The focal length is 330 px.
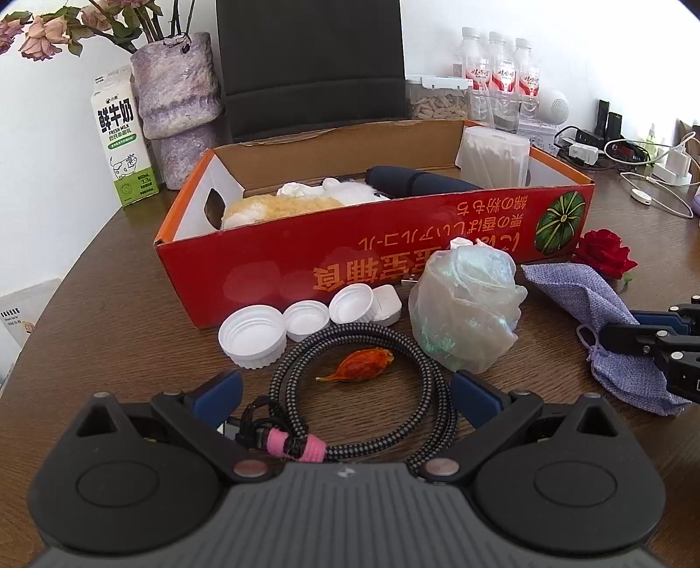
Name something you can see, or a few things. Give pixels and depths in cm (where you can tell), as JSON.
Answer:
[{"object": "pink tie", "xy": [313, 448]}, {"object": "crumpled translucent plastic bag", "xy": [468, 306], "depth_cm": 13.7}]

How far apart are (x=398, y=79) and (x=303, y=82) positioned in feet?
0.438

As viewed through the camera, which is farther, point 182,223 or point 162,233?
point 182,223

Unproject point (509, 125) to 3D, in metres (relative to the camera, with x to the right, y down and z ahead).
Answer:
(0.247, -0.254, 0.407)

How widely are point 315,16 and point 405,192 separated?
1.004 ft

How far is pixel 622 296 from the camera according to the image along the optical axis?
200mm

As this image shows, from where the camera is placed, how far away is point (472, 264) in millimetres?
144

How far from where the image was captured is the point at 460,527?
41 mm

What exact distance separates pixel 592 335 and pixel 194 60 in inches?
21.11

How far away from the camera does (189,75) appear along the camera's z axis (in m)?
0.337

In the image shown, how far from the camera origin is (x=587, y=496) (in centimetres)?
4.0

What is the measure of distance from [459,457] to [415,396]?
0.331ft

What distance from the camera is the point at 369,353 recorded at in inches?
6.74

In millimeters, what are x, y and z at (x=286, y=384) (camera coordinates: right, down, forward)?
(-32, 48, 165)

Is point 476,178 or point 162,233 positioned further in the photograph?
point 476,178

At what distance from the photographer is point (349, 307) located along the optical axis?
19.8 centimetres

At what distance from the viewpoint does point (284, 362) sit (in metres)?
0.168

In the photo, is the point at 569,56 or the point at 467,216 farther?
the point at 569,56
